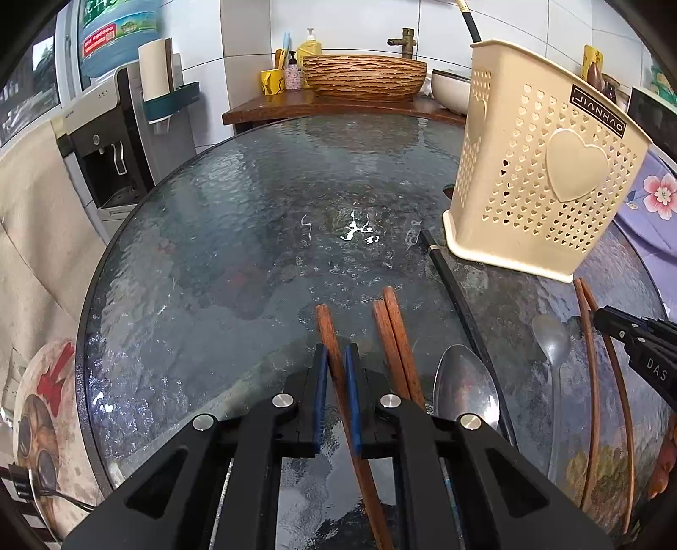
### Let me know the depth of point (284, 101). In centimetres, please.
61.3 cm

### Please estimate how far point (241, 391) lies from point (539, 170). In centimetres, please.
21.1 cm

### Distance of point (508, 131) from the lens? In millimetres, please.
101 mm

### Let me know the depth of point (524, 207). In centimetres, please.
13.5 cm

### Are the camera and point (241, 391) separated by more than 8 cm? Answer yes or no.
yes

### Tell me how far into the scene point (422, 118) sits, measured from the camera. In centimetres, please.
48.3 cm

